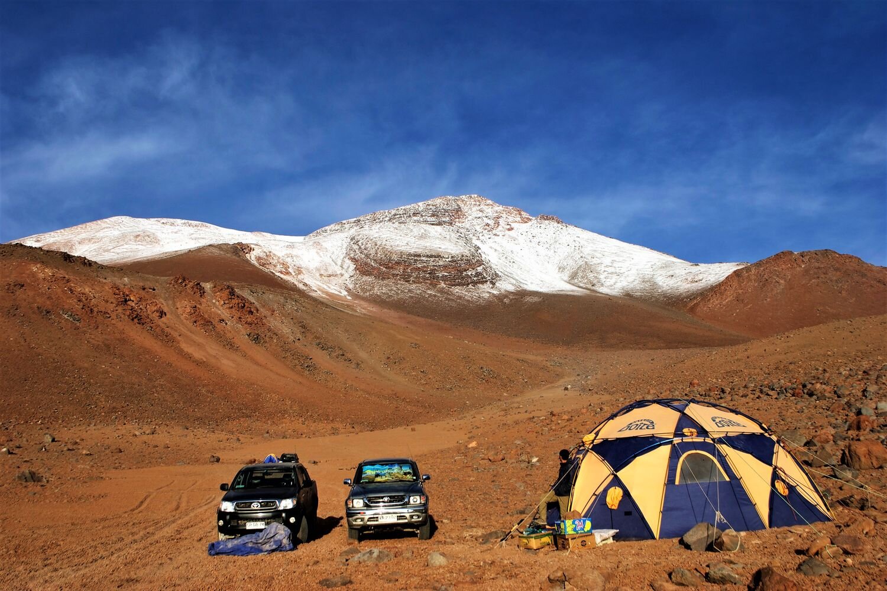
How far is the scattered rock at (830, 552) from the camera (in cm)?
703.9
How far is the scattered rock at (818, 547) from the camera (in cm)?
718.8
